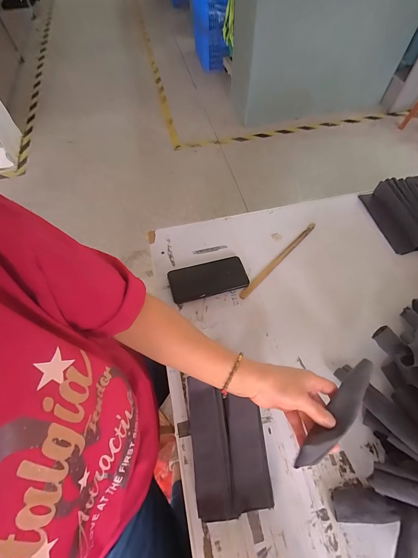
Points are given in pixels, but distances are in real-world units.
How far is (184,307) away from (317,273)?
311mm

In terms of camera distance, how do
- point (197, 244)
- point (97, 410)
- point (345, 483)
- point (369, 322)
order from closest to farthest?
point (97, 410), point (345, 483), point (369, 322), point (197, 244)

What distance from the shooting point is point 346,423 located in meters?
0.350

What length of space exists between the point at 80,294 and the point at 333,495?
0.460 meters

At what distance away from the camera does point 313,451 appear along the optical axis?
0.335m

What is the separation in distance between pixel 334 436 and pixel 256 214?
1.601 ft

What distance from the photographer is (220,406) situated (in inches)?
16.14

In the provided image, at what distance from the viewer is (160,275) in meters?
0.593

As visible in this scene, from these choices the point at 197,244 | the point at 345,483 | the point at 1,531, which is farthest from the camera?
the point at 197,244

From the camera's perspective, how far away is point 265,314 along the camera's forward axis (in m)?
0.535

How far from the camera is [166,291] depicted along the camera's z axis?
1.854ft

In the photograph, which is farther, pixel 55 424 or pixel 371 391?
pixel 371 391

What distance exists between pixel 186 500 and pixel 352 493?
0.813 ft

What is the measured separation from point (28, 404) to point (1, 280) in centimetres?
10.3

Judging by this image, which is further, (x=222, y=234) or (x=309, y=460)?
(x=222, y=234)

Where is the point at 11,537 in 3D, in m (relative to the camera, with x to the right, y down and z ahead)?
(-0.148, 0.193, 0.196)

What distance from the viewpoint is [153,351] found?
14.97 inches

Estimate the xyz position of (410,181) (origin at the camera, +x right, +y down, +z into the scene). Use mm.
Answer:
(509, -245, 660)

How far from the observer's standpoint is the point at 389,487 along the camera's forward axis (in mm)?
355

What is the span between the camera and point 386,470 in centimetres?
36.5

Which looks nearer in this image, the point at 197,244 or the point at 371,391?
the point at 371,391

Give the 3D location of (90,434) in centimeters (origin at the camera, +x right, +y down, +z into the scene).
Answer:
(-12.0, 15.7, 26.4)

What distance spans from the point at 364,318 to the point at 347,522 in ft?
1.101
